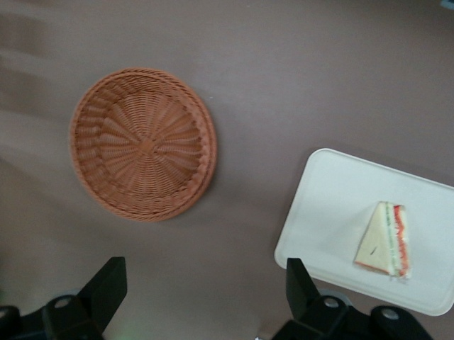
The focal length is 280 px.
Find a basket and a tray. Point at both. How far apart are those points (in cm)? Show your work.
Basket: pixel (142, 137), depth ≈ 56.3 cm
Tray: pixel (341, 188), depth ≈ 55.0 cm
Offset in the image plane ≈ 41.5 cm
Depth offset = 56.3 - 55.0 = 1.3 cm
Distance = √(offset in the image plane² + depth offset²) = √(41.5² + 1.3²) = 41.5 cm
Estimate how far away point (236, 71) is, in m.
0.537
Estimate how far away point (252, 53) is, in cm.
53.0
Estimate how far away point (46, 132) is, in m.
0.594
